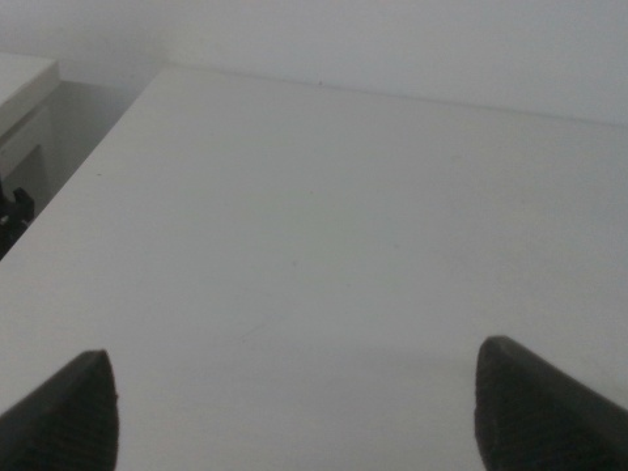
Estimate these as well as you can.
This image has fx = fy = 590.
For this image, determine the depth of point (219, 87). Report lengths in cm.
60.2
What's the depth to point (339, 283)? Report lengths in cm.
36.2
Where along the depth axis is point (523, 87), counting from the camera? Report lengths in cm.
60.7
